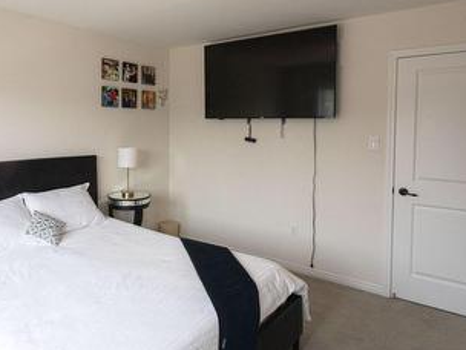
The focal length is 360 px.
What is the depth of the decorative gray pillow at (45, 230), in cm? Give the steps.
Endpoints: (28, 222), (64, 234)
Physical span ≈ 27.2 cm
Apparent span = sqrt((64 - 28)^2 + (234 - 222)^2) = 38 px
Depth = focal length * physical span / apparent span = 360 * 27.2 / 38 = 257.7 cm
